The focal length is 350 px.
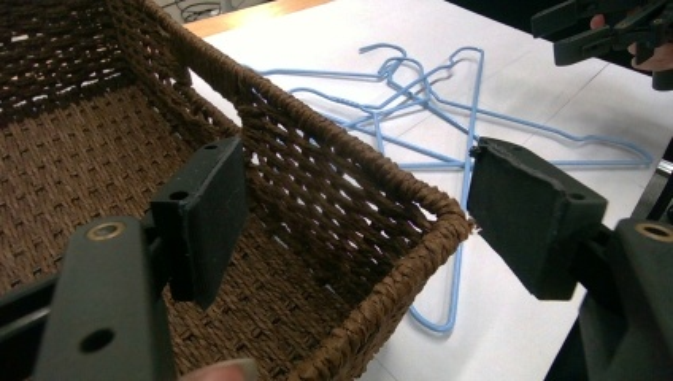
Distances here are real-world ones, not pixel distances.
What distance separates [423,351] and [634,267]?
168 millimetres

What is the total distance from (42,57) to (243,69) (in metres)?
0.25

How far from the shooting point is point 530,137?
36.3cm

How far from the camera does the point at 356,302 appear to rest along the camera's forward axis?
0.22 metres

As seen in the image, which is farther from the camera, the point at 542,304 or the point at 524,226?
the point at 542,304

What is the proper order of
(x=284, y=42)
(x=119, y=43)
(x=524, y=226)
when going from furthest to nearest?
(x=284, y=42), (x=119, y=43), (x=524, y=226)

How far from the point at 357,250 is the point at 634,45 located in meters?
0.33

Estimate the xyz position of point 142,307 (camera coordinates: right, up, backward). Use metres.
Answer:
(-0.031, -0.019, -0.055)

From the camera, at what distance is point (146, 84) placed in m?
0.34

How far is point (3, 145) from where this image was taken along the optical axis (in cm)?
28.8

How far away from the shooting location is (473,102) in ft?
1.30

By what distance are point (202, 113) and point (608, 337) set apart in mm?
259

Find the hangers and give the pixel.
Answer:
(475, 103)

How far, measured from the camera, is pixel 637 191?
1.047 feet

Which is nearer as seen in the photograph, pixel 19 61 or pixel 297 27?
pixel 19 61

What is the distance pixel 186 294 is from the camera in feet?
0.27

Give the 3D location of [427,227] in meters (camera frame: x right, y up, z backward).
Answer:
(0.035, -0.014, -0.133)

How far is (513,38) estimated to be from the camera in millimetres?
526
